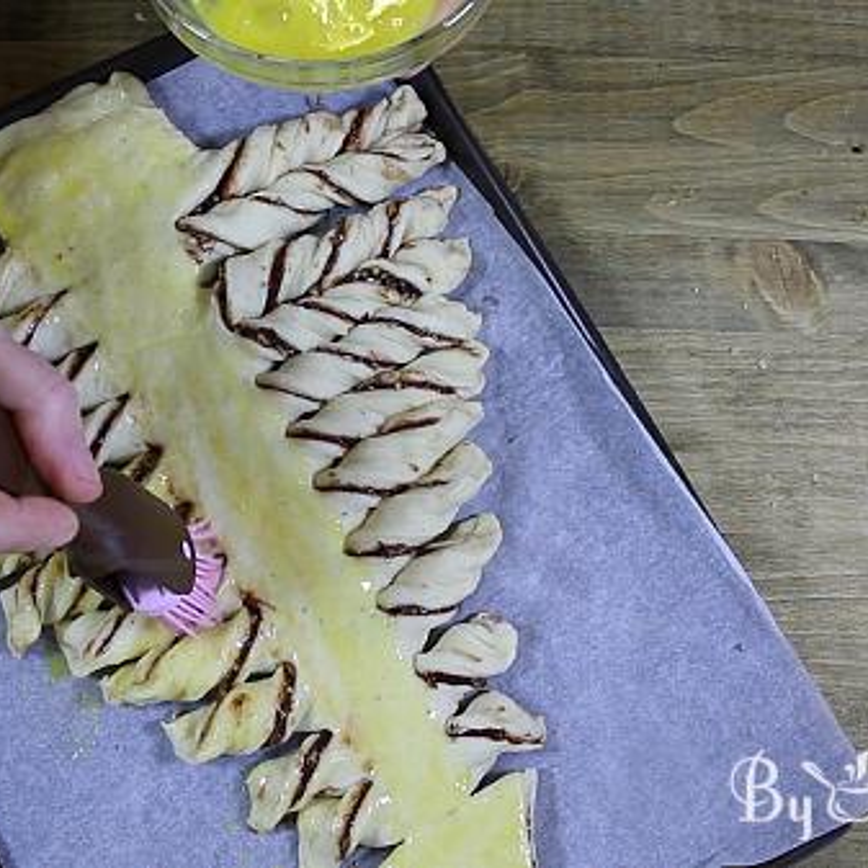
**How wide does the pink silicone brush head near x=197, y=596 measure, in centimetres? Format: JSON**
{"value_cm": 3.8}

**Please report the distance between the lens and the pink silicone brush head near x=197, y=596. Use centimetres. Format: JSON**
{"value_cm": 102.4}

